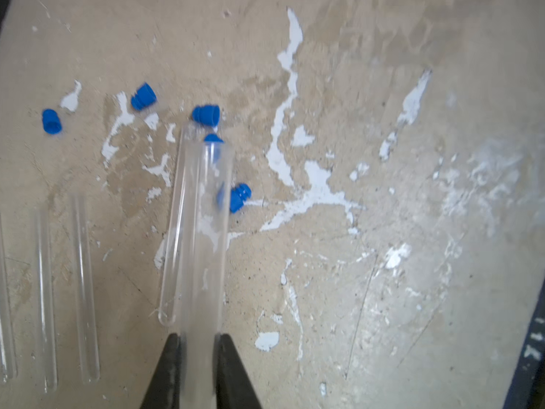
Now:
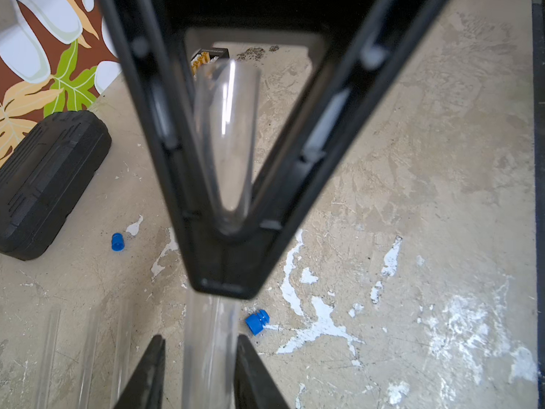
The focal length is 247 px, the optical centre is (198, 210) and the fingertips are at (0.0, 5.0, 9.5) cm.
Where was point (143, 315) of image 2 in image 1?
[99, 208]
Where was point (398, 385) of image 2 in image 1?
[399, 248]
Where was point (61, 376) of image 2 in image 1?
[18, 281]
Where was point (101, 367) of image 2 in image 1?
[60, 268]
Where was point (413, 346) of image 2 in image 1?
[423, 205]
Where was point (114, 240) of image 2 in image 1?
[45, 119]
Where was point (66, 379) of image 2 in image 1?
[24, 283]
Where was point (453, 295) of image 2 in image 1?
[485, 139]
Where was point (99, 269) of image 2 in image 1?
[36, 160]
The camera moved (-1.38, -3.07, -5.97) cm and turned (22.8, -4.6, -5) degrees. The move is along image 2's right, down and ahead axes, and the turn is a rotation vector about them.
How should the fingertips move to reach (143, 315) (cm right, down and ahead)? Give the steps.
In image 1: (99, 208)
Lens distortion: small
With the camera's turn undone = (99, 208) rotated by (-22.8, 4.6, 5) degrees = (111, 301)
Shift in x = 111 - 143 = -32 px
Pixels from centre = 111 - 198 = -87 px
Depth = (focal length * move right - pixels from centre * move ahead) / shift = (247 * (-1.38) - (-87) * (-5.97)) / (-32) = (-340.86 - 519.39) / (-32) = -860.25 / (-32) = 26.9 cm
Right of the camera ~ -6.1 cm
Down from the camera ~ 10.8 cm
Offset = (right, down, depth) - fingertips = (-6.1, 10.8, 26.9) - (0.0, 5.0, 9.5) = (-6.1, 5.8, 17.4) cm
Between the fingers? no
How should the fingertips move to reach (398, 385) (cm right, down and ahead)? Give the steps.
In image 1: (399, 248)
Lens distortion: small
With the camera's turn undone = (399, 248) rotated by (-22.8, 4.6, 5) degrees = (467, 395)
Shift in x = 467 - 398 = 69 px
Pixels from centre = 467 - 198 = 269 px
Depth = (focal length * move right - pixels from centre * move ahead) / shift = (247 * (-1.38) - 269 * (-5.97)) / 69 = (-340.86 - (-1605.93)) / 69 = 1265.07 / 69 = 18.3 cm
Right of the camera ~ 14.9 cm
Down from the camera ~ 12.2 cm
Offset = (right, down, depth) - fingertips = (14.9, 12.2, 18.3) - (0.0, 5.0, 9.5) = (14.9, 7.2, 8.8) cm
Between the fingers? no
